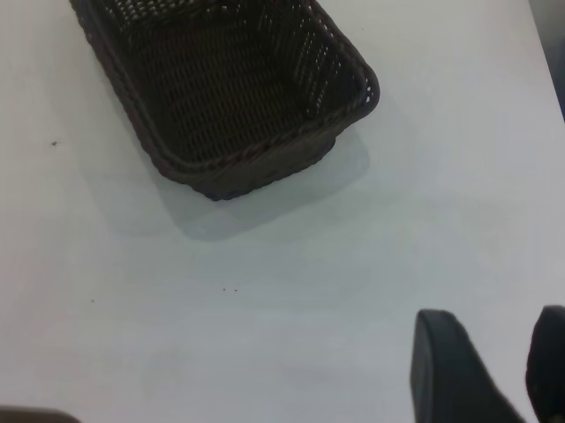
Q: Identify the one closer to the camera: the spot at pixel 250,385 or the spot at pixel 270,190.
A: The spot at pixel 250,385
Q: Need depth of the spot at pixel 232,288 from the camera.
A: 464 mm
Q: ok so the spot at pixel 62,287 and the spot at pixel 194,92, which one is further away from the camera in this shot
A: The spot at pixel 194,92
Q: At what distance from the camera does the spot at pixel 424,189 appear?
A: 527 mm
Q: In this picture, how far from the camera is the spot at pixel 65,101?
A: 565 mm
